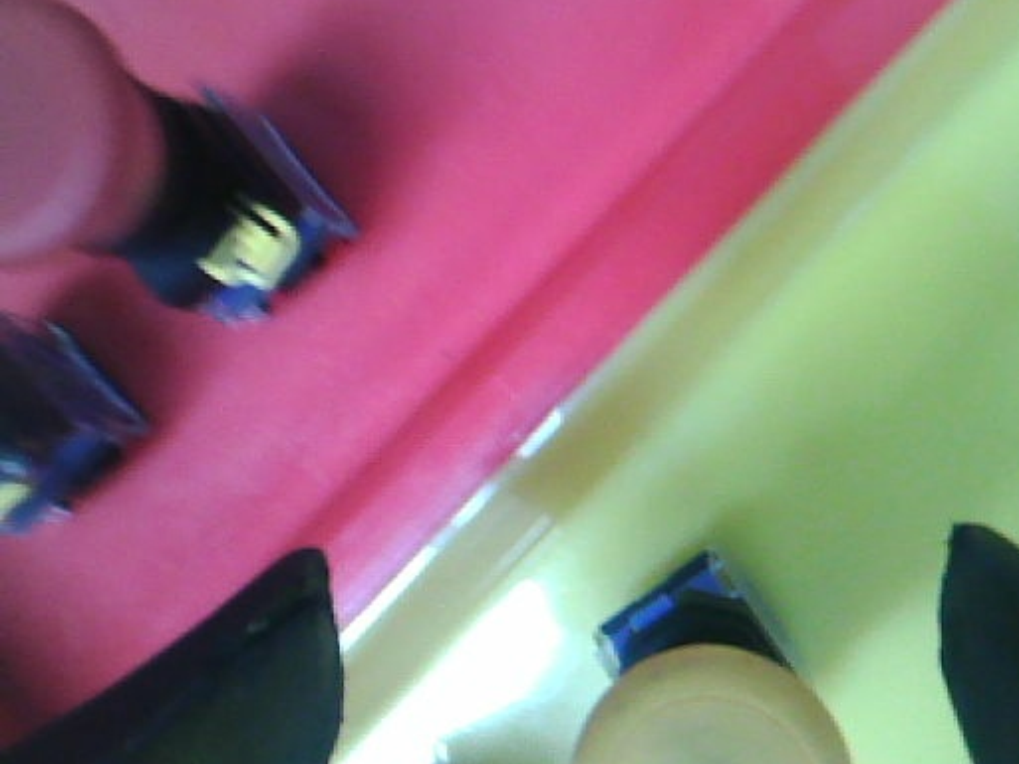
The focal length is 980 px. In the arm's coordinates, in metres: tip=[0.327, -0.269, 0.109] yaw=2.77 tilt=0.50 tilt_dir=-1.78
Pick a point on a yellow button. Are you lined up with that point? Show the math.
Yellow button: at (708, 747)
Going straight down, the gripper lands at: (689, 553)
Error right in the picture ≈ 0.005 m
Error up in the picture ≈ -0.018 m
Picture right, in the arm's axes = (cos(yaw), sin(yaw)) = (cos(2.77), sin(2.77)) = (-0.932, 0.363)
Picture up, in the arm's axes = (-sin(yaw), cos(yaw)) = (-0.363, -0.932)
Move = error right × picture right + error up × picture up = 0.005 × (-0.932, 0.363) + (-0.018) × (-0.363, -0.932) = (0.002, 0.019) m
Goal = tip + move = (0.327, -0.269) + (0.002, 0.019) = (0.329, -0.250) m
Length of the move = √(0.002² + 0.019²) = 0.019 m
Lined up (within 0.02 m)? 0.019 < 0.02, so yes
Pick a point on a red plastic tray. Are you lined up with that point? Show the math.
Red plastic tray: at (545, 90)
Going straight down, the gripper lands at: (689, 553)
Error right in the picture ≈ -0.029 m
Error up in the picture ≈ 0.098 m
Picture right, in the arm's axes = (cos(yaw), sin(yaw)) = (cos(2.77), sin(2.77)) = (-0.932, 0.363)
Picture up, in the arm's axes = (-sin(yaw), cos(yaw)) = (-0.363, -0.932)
Move = error right × picture right + error up × picture up = -0.029 × (-0.932, 0.363) + 0.098 × (-0.363, -0.932) = (-0.009, -0.102) m
Goal = tip + move = (0.327, -0.269) + (-0.009, -0.102) = (0.318, -0.371) m
Length of the move = √((-0.009)² + (-0.102)²) = 0.102 m
Lined up (within 0.02 m)? 0.102 ≥ 0.02, so no
